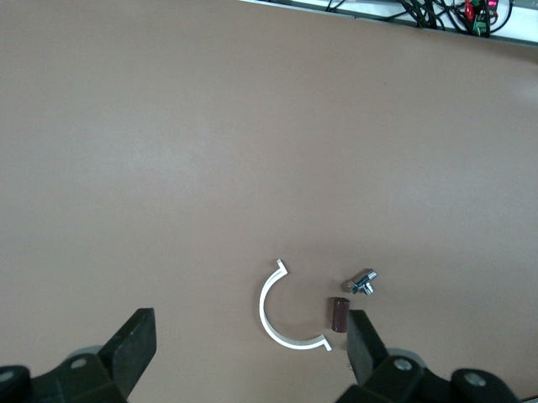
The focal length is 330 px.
Query: How big is the sideways gap from the hand to the bolt located at <473, 378>, and which way? In centimeters, please. No need to be exact.
Result: 7 right
Query: I want to know how far the bolt located at <473, 378> is from the camera. In centimeters, please. No need to be exact. Leave out the unit.
Result: 10
